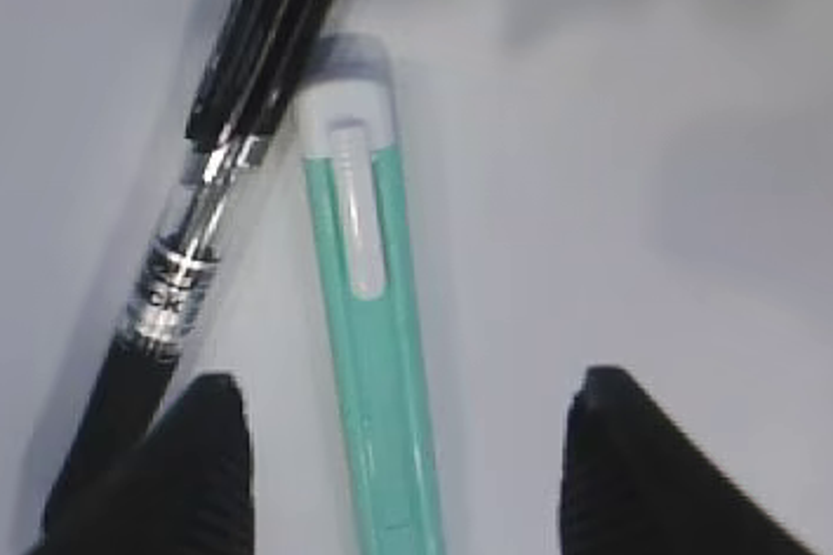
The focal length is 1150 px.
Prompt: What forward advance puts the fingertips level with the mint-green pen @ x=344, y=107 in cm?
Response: 7.0cm.

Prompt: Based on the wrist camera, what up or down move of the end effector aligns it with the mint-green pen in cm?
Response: Up by 0.6cm.

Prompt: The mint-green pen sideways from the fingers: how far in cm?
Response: Left by 0.8cm.

